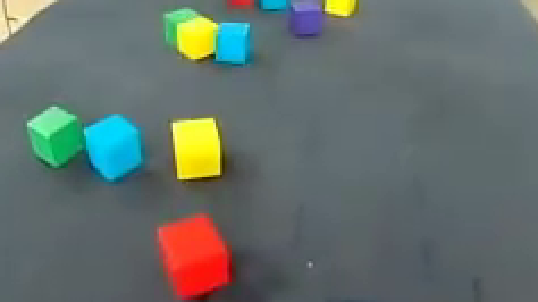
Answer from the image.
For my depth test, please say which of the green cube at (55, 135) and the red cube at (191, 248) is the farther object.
The green cube
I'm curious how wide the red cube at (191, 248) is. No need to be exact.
3cm
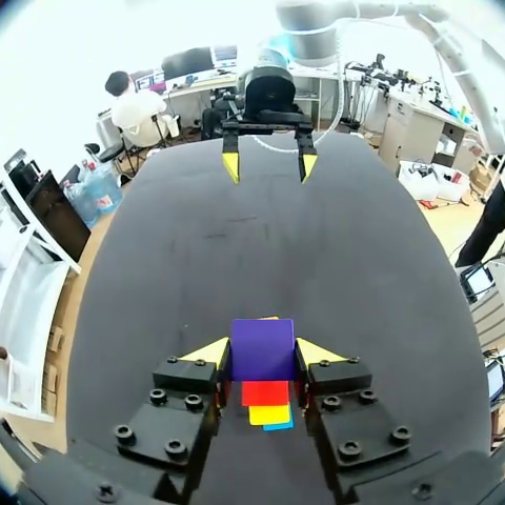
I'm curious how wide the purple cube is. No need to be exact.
3cm
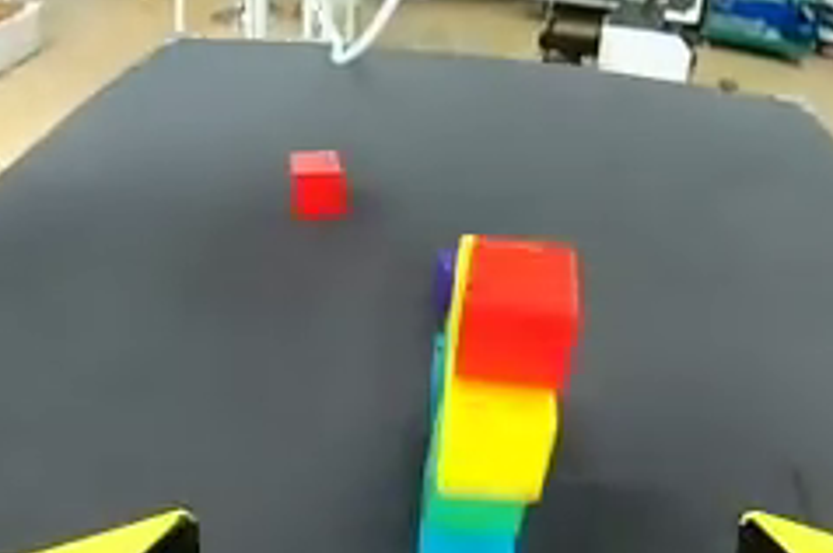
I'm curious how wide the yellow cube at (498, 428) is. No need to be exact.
3cm
